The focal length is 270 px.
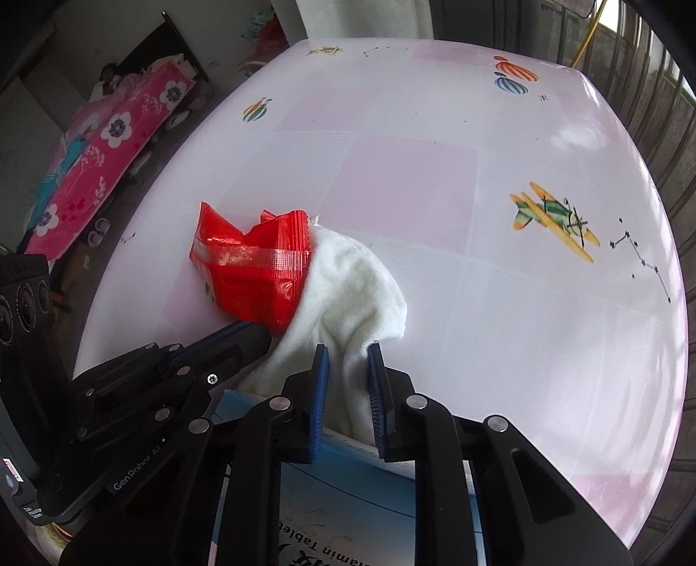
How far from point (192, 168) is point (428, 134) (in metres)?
0.24

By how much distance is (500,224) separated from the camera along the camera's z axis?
0.13 m

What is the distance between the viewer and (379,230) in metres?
0.15

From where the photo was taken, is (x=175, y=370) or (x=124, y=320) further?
(x=124, y=320)

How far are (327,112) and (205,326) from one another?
0.21 meters

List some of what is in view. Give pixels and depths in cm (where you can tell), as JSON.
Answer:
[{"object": "pink floral blanket", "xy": [108, 152]}, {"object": "red wrapper", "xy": [257, 261], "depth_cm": 12.4}, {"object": "blue box", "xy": [348, 479], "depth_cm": 10.0}, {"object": "table", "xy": [478, 304], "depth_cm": 12.1}, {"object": "white cloth", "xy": [348, 287], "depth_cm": 13.9}]

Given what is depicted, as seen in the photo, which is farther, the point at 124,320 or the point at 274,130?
the point at 274,130

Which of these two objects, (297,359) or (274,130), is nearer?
(297,359)

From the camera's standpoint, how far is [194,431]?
0.202 feet

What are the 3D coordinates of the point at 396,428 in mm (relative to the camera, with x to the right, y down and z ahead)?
(16, 43, 72)

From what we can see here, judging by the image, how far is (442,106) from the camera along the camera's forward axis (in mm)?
190

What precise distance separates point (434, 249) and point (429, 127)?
117mm

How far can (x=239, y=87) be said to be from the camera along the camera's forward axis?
313 mm

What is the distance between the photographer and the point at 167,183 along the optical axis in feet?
0.79

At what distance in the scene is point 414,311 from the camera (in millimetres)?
128

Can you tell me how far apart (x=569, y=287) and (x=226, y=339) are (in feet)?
0.60

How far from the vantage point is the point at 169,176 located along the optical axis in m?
0.24

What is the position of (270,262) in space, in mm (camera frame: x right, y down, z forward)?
(-36, -11, 123)
